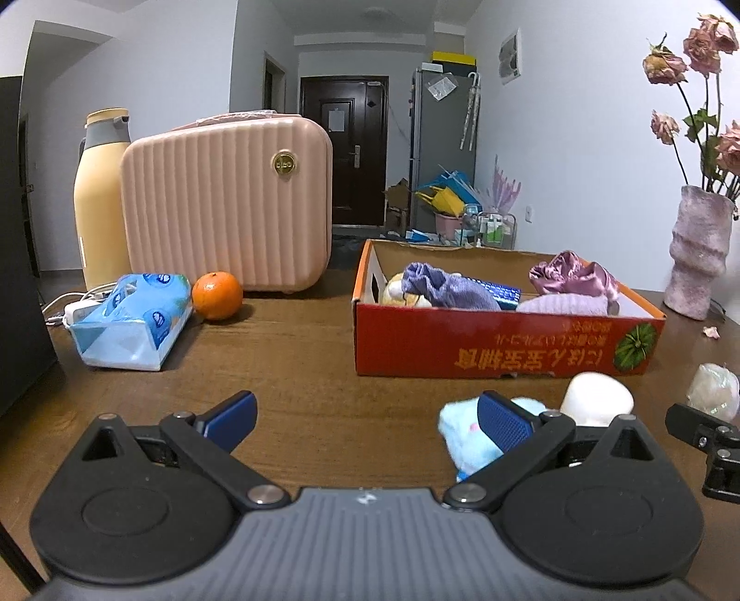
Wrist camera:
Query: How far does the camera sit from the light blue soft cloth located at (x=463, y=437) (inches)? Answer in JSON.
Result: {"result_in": 7.6}
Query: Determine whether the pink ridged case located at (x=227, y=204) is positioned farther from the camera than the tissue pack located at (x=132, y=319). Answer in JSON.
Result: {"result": true}
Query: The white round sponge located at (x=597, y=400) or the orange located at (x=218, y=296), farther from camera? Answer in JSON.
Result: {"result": "orange"}
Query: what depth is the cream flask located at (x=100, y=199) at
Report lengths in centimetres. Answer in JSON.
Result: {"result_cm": 40.3}
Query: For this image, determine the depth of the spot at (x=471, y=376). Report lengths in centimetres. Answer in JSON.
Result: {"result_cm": 30.0}
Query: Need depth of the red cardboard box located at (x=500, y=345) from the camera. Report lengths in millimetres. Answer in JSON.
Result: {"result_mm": 283}
